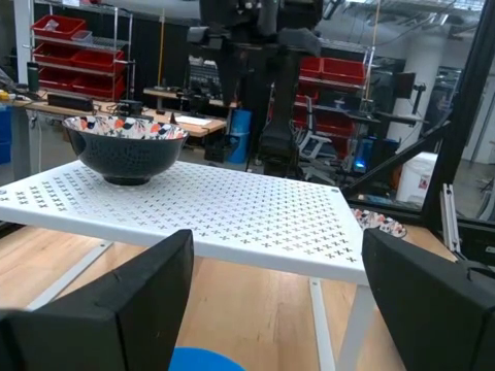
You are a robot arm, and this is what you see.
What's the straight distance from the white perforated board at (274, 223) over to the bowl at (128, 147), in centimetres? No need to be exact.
14cm
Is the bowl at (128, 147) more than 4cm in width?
Yes
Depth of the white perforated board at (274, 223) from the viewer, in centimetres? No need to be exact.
29cm
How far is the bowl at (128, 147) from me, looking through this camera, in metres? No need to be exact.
0.29m
